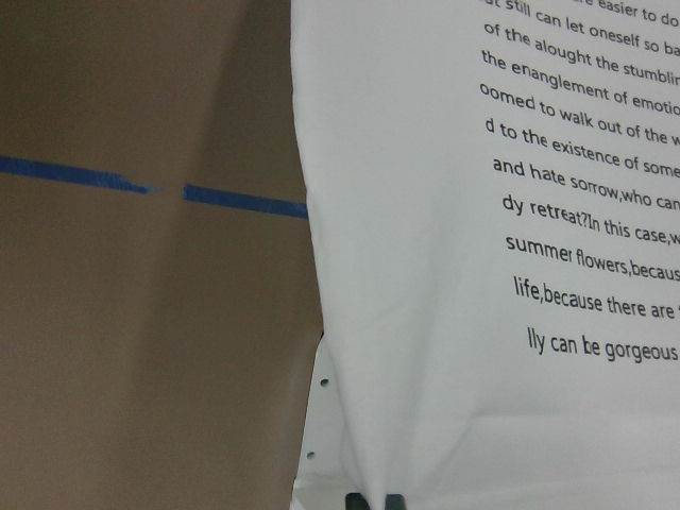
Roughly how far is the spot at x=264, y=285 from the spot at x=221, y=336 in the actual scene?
4.8 centimeters
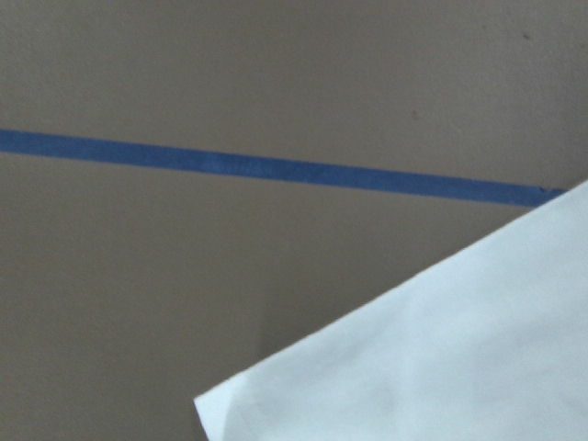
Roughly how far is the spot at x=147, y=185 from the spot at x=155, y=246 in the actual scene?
2.6 centimeters
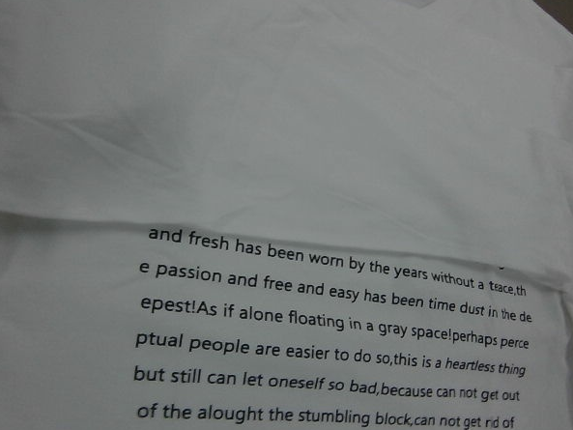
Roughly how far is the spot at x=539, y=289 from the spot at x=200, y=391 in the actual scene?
30.3 centimeters
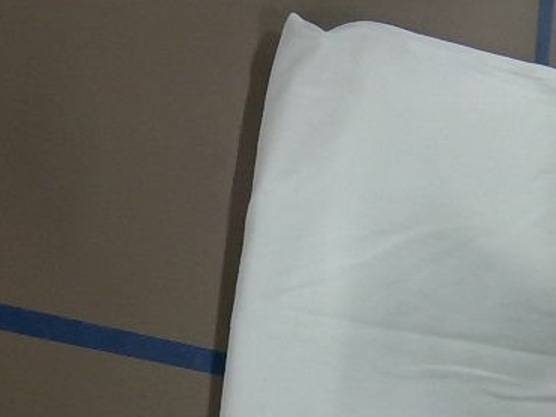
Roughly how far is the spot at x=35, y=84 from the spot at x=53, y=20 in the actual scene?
3.1 centimeters
